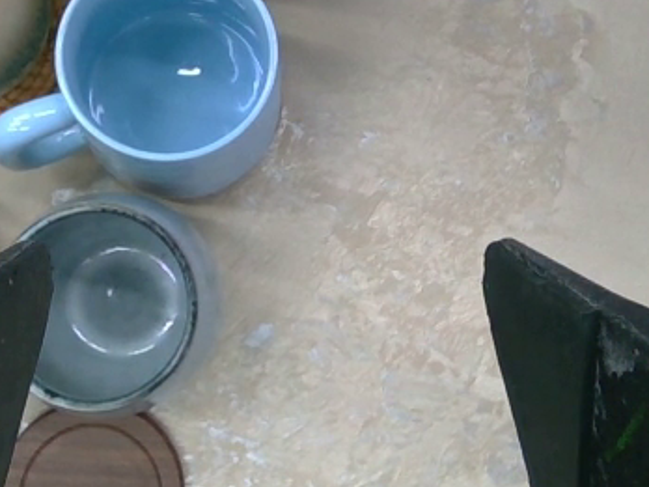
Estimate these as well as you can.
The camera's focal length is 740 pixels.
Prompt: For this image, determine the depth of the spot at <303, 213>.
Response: 0.388 metres.

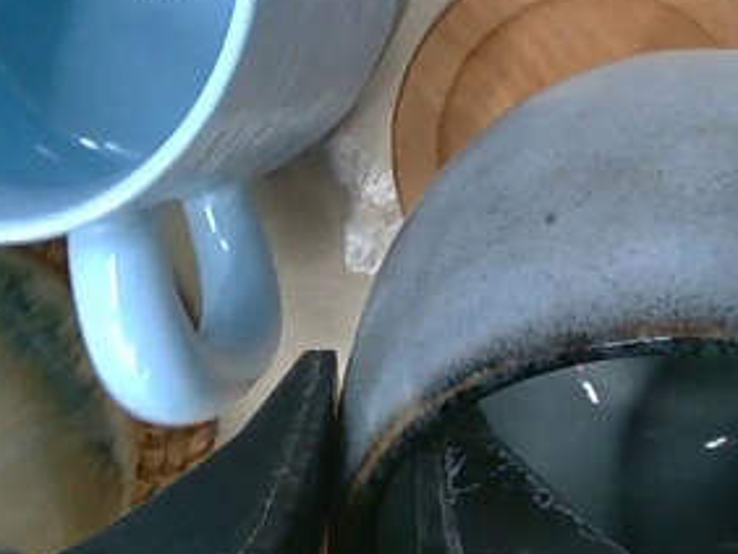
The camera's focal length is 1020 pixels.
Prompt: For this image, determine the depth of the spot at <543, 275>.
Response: 0.102 metres.

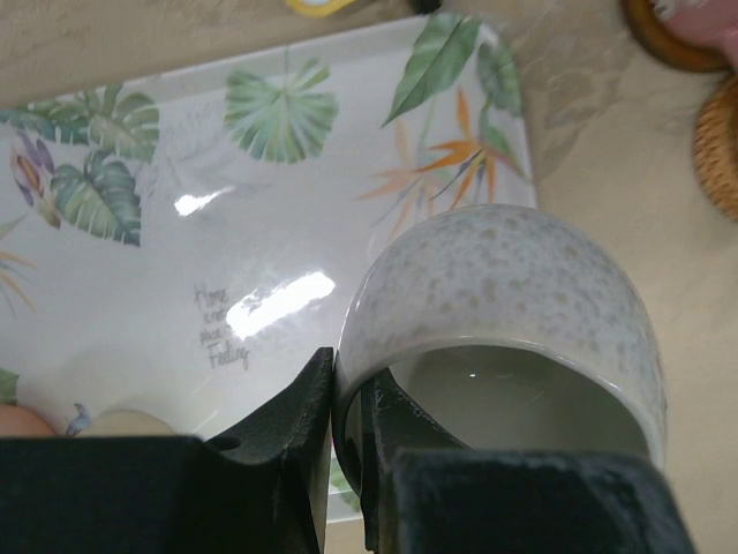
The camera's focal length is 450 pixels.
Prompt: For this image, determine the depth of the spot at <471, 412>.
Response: 0.165 metres.

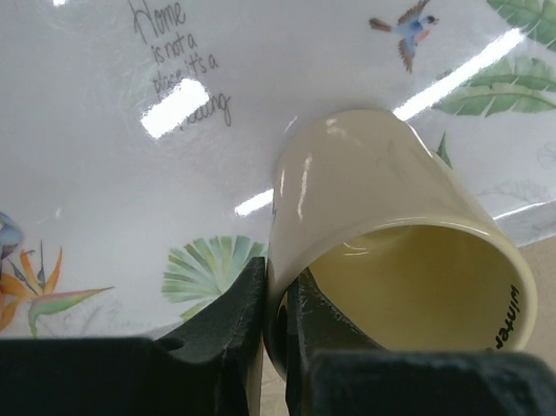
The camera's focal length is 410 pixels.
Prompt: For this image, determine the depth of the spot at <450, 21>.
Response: 0.180 metres.

